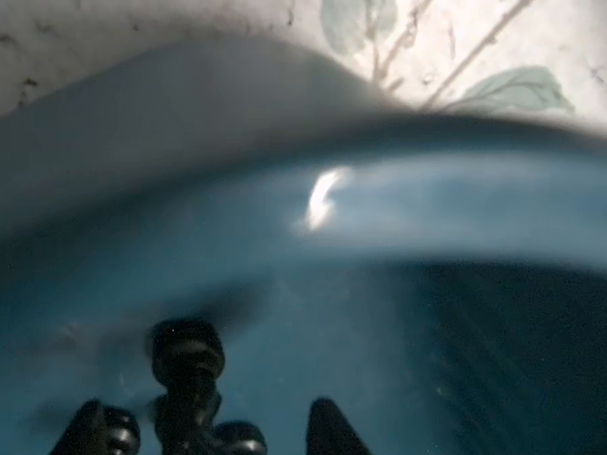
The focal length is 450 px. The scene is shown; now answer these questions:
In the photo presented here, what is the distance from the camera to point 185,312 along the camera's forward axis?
0.359ft

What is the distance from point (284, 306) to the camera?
11.7 centimetres

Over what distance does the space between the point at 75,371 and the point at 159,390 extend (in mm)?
23

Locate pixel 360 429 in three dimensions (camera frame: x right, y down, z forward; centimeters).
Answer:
(1.5, 5.7, 15.5)

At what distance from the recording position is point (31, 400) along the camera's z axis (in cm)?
11.2

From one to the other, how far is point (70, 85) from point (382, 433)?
13.6 cm

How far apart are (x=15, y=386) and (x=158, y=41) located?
0.299ft

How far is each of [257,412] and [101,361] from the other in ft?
0.162

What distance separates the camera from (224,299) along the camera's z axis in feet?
0.361

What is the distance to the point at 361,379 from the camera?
0.463 feet

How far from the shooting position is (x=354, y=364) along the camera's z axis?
0.448ft

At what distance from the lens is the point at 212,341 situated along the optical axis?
11.1cm

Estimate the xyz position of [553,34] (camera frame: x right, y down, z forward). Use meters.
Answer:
(0.047, -0.036, 0.097)

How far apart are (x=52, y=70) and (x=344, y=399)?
4.58 inches

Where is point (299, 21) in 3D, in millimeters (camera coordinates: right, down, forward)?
(-1, -35, 81)

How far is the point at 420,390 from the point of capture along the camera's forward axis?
0.489ft

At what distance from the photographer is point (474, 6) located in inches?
3.51

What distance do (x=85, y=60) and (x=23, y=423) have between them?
96mm
